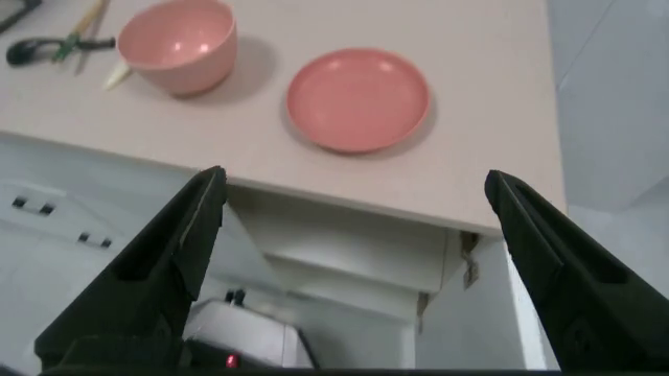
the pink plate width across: 6.9 in
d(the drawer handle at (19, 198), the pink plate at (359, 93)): 35.0 in
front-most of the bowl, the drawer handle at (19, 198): the bowl
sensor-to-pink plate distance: 18.1 in
